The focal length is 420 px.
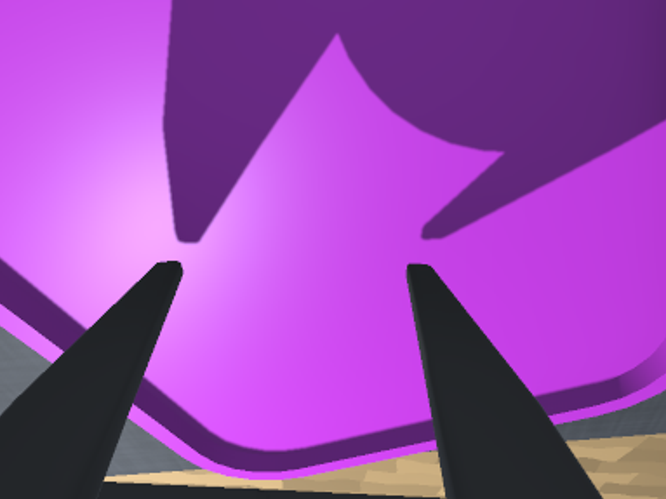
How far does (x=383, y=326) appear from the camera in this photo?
14.4 cm

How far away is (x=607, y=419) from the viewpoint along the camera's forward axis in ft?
0.637

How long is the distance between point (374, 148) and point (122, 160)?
61 millimetres

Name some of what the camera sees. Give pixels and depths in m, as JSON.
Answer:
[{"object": "tray", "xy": [305, 80], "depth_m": 0.087}]

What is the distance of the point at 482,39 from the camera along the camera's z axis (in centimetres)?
8.1

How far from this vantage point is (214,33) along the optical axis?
0.261 ft

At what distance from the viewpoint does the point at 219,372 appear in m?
0.160

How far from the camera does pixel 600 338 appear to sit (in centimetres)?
15.0

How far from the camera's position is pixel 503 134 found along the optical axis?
9.7cm

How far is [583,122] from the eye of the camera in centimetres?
9.5

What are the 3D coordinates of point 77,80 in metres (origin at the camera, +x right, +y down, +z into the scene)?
(-0.055, -0.037, 0.086)

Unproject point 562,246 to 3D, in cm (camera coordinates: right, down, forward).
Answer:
(6.5, -0.2, 12.1)
